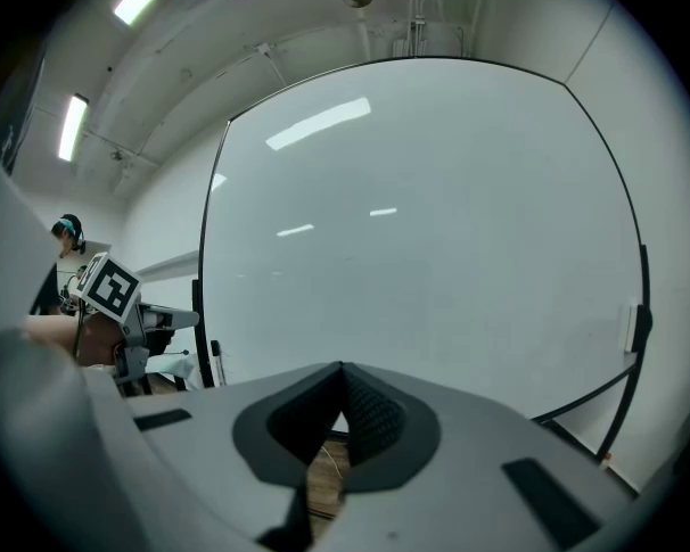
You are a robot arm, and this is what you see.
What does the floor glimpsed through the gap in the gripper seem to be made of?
It seems to be made of wood or a wood-look material.
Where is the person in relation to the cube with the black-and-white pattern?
Behind it, on the left side
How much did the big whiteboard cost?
Can't tell from the photo
Estimate the camera's range to the spot at pixel column 202, row 237. No need to be exact. Reply in plain English.
It's about 0.39 meters away.
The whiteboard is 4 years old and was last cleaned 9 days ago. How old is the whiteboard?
4 years old
Is the camera more than 0.11 meters away from the board located at column 433, row 213?
yes
